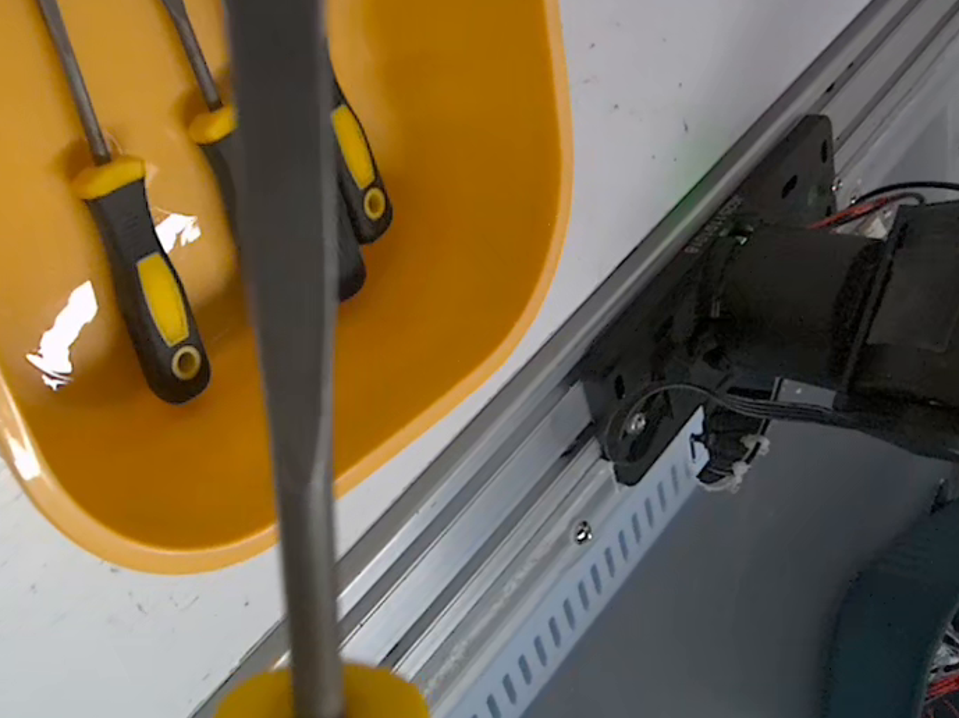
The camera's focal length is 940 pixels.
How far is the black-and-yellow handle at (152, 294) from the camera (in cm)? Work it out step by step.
True span ~ 6.0 cm
Opposite edges: (104, 163), (190, 398)
Span in pixels = sqrt((190 - 104)**2 + (398 - 163)**2) = 250 px
Distance = focal length * true span / span in pixels = 940 * 6.0 / 250 = 22.6 cm
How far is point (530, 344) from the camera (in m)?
0.361
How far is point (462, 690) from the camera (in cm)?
37.6
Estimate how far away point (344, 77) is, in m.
0.273
